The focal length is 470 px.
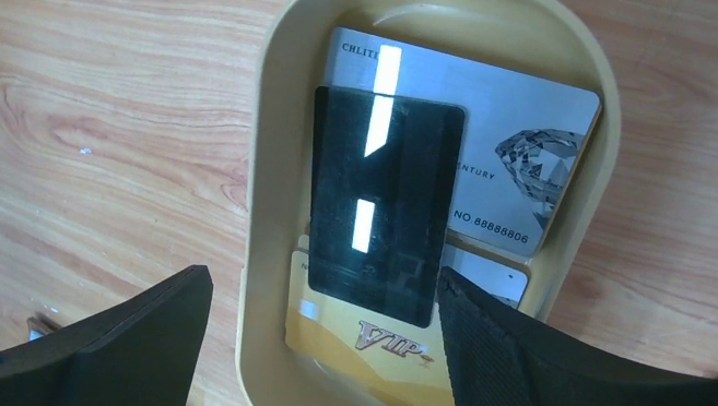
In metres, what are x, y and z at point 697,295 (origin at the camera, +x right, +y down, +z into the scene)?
(0.107, 0.029, 0.152)

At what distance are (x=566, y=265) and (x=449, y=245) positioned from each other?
0.042m

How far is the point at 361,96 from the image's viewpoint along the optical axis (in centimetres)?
16.0

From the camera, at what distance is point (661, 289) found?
0.156 metres

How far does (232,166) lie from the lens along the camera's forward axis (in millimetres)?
216

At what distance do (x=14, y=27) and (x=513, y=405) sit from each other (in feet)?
0.997

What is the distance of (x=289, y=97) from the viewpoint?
0.157m

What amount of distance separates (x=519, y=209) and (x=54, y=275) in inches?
12.55

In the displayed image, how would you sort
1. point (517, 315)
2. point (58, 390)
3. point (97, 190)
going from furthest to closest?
point (97, 190)
point (517, 315)
point (58, 390)

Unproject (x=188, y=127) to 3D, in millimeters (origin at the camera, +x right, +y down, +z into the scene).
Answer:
(-81, -36, 220)

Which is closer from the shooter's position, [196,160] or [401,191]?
[401,191]

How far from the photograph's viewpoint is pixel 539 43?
0.140 metres

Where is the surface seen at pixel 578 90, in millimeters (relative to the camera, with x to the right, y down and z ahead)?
(61, -31, 134)

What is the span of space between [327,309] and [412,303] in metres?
0.040

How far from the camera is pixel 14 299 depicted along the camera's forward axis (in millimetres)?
359

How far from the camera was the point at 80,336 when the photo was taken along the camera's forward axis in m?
0.085

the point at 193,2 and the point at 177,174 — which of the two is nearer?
the point at 193,2

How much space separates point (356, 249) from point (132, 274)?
0.170 meters

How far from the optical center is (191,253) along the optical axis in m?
0.248

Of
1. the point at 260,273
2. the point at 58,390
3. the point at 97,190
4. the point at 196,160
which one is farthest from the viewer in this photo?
the point at 97,190

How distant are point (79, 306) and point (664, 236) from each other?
1.124 feet

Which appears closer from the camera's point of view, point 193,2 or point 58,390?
point 58,390

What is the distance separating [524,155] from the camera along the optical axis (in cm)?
14.6
